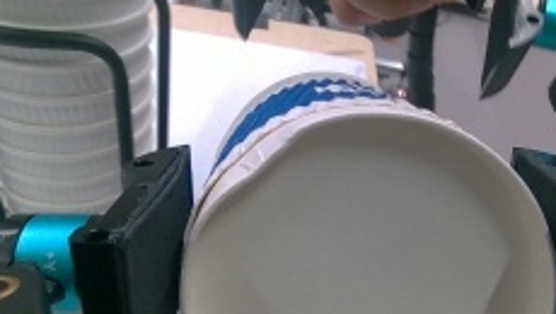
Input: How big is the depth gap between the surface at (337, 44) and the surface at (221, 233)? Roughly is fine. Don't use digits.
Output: Nineteen inches.
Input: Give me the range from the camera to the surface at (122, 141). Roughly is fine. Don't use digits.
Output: Nine inches.
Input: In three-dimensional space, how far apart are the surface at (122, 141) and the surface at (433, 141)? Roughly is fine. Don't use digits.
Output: Seven inches.
